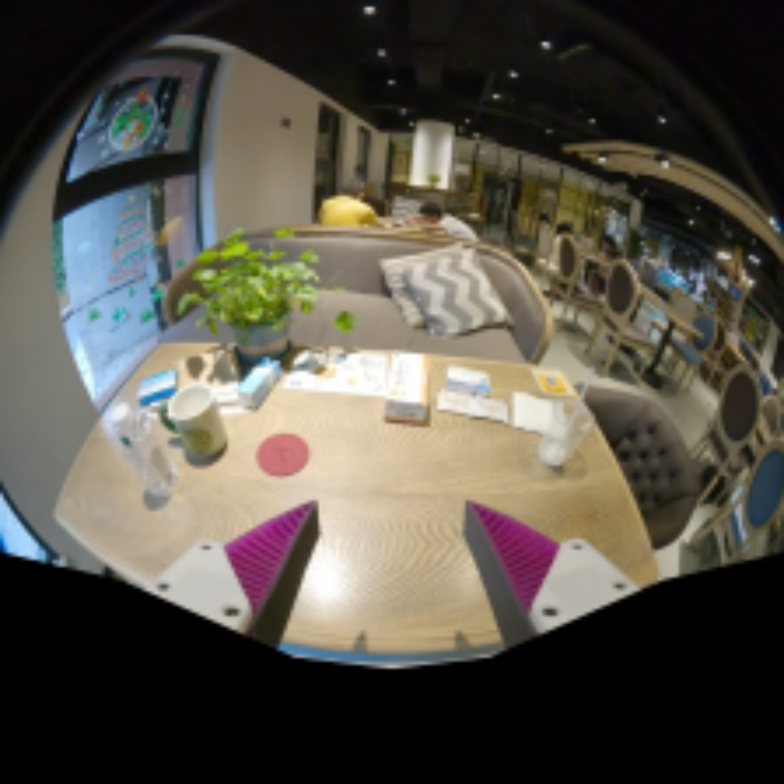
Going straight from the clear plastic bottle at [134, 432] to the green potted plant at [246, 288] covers 13.7 in.
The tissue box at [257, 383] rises 1.7 in from the table.
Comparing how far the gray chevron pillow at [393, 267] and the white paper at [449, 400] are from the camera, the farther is the gray chevron pillow.
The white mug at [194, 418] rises 3.7 in from the table.
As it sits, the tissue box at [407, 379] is 2.2 in tall.
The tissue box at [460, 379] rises 1.0 in from the table.
